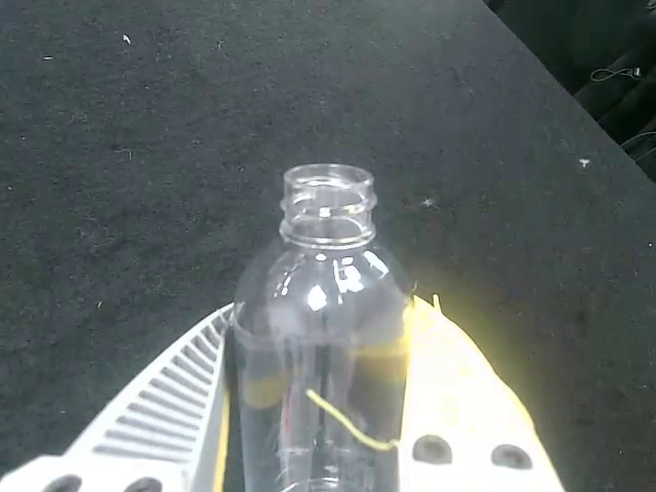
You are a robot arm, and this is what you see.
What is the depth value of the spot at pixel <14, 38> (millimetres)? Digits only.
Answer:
239
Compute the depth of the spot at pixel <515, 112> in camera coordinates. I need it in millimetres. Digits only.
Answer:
350
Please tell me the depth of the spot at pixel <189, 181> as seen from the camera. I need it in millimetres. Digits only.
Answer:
232
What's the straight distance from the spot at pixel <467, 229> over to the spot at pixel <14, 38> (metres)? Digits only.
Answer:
0.268
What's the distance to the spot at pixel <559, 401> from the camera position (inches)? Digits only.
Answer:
9.6
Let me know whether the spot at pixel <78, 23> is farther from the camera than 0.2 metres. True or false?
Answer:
true
